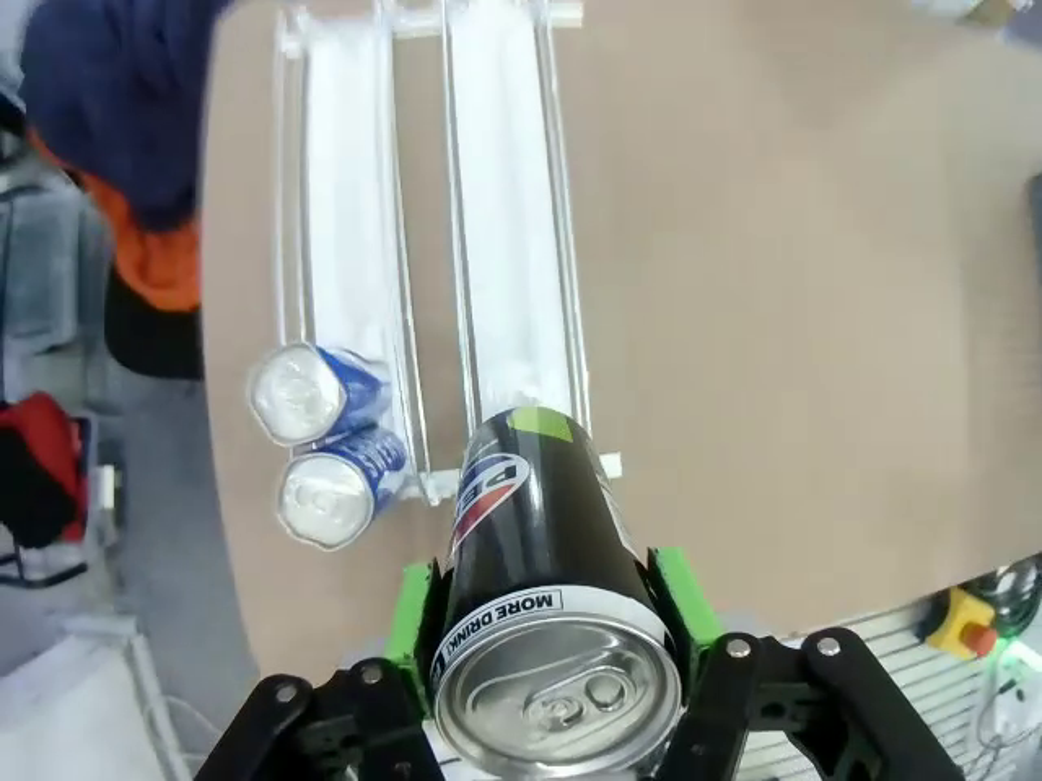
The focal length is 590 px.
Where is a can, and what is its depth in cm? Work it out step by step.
Location: (313, 391)
Edge pixels: (319, 347), (319, 438)
Span in pixels = 438 − 347 = 91 px
Physical span ≈ 4.6 cm
Depth = focal length × physical span ÷ span in pixels = 590 × 4.6 ÷ 91 = 29.8 cm
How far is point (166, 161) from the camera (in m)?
0.752
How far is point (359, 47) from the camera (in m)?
0.406
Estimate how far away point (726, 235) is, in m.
0.429
